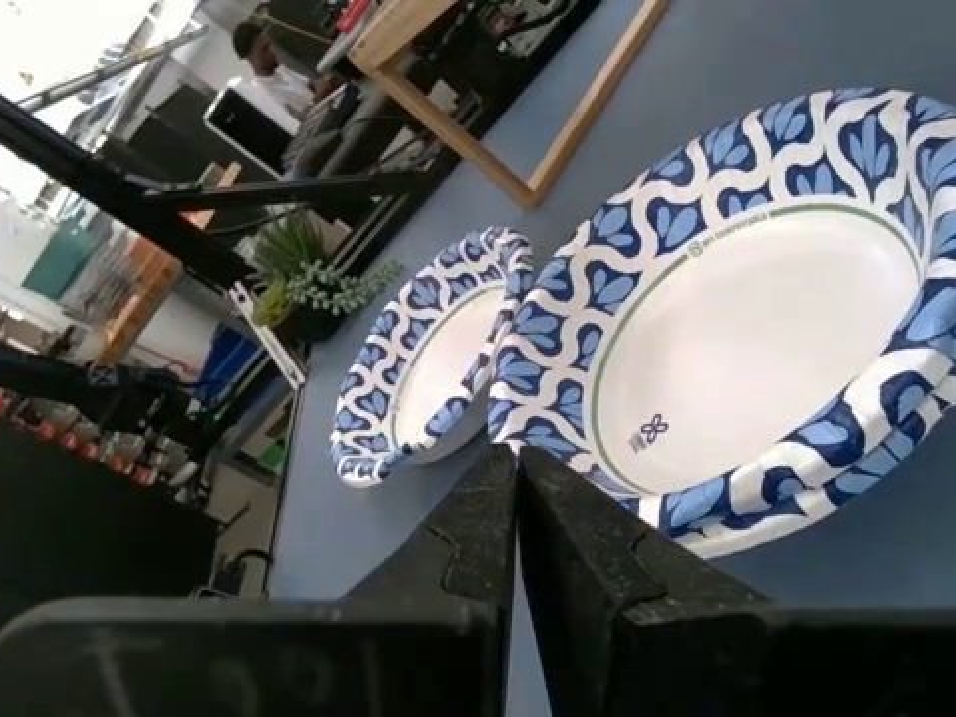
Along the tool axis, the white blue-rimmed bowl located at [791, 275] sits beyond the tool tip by 14 centimetres.
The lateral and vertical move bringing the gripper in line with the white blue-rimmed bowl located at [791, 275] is 11 centimetres to the right and 0 centimetres up.
